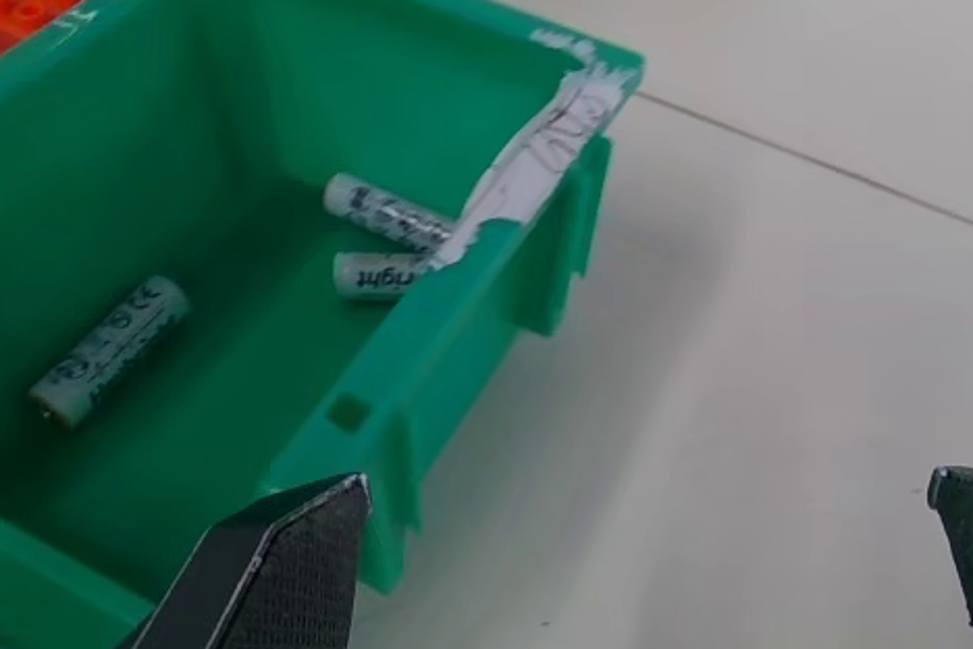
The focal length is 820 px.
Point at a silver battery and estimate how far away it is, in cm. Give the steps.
Position in the image: (67, 394)
Endpoints: (46, 414), (176, 285)
Apparent size = sqrt((176 - 46)^2 + (414 - 285)^2) = 183 px
True size ≈ 5.0 cm
Depth = focal length * true size / apparent size = 820 * 5.0 / 183 = 22.4 cm
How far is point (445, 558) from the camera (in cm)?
20.3
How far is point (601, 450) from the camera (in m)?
0.226
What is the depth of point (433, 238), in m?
0.251
